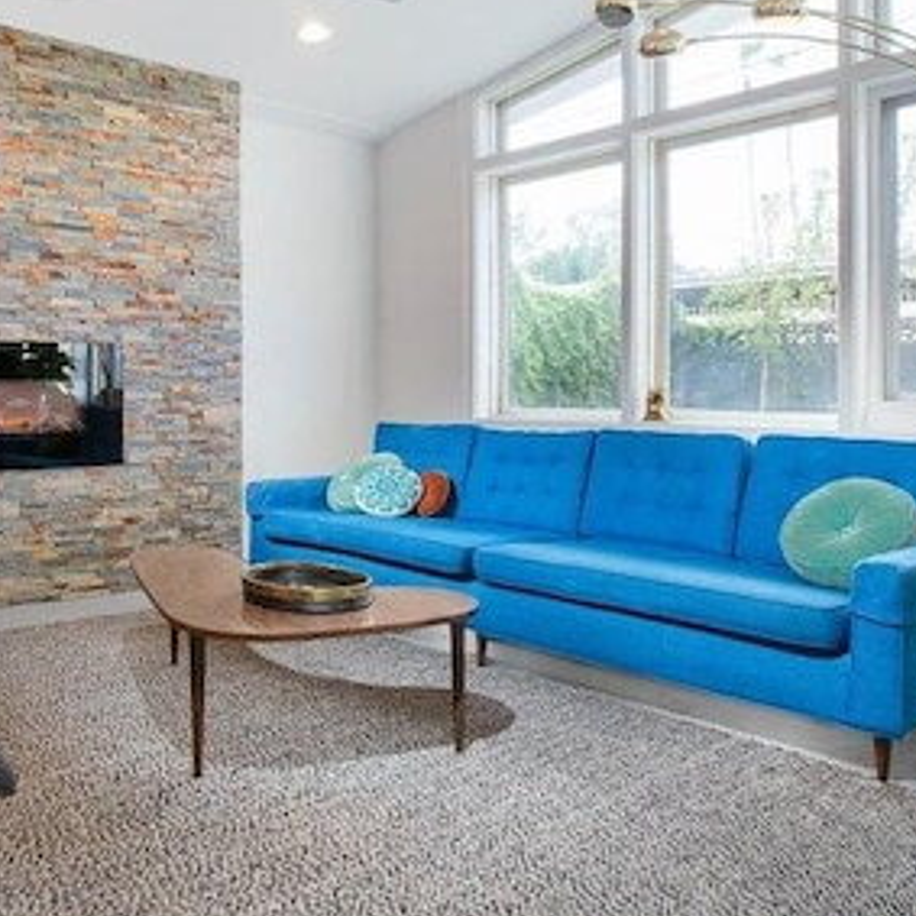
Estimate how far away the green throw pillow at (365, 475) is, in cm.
447.7
